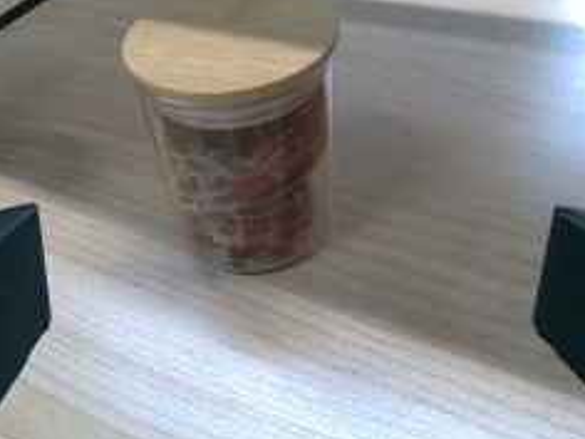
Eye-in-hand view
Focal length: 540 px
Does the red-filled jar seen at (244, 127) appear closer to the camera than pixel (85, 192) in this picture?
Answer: yes
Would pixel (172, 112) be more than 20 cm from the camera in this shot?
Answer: no
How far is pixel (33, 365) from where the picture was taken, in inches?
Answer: about 6.9 in
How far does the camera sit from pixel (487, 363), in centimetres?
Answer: about 16.9 cm
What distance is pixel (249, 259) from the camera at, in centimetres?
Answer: about 18.8 cm
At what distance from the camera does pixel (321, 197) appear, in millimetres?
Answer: about 189 mm
